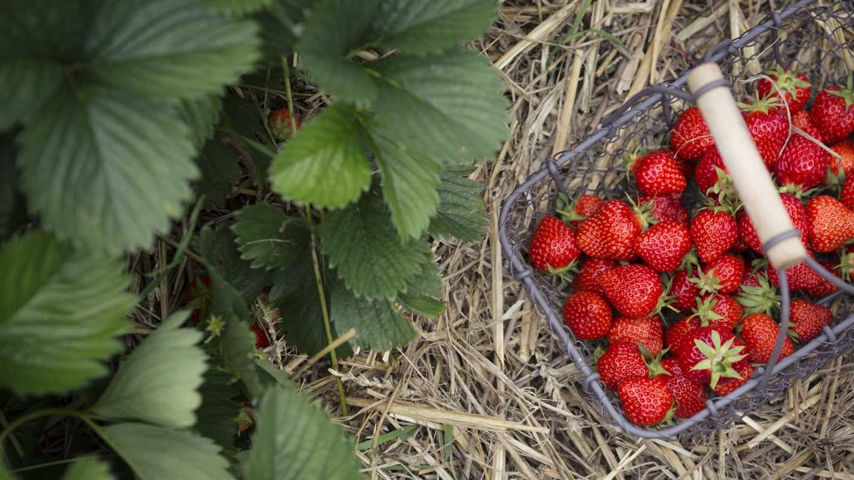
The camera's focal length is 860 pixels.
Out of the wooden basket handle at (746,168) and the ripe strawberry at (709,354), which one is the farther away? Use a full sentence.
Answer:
Between the ripe strawberry at (709,354) and the wooden basket handle at (746,168), the one that lies farther from the camera is the ripe strawberry.
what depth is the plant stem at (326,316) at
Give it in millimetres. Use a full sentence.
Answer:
The z-distance from the camera to the plant stem at (326,316) is 420 mm.
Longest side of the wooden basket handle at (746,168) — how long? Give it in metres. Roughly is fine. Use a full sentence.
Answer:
A ruler laid along the wooden basket handle at (746,168) would read about 0.10 m.
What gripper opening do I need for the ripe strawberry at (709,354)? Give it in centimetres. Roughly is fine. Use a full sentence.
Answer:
Side to side, the width of the ripe strawberry at (709,354) is about 3 cm.
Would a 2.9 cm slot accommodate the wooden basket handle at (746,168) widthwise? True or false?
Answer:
True.
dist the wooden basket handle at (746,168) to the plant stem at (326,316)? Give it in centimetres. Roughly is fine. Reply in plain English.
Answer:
Straight-line distance, the wooden basket handle at (746,168) to the plant stem at (326,316): 21 cm.
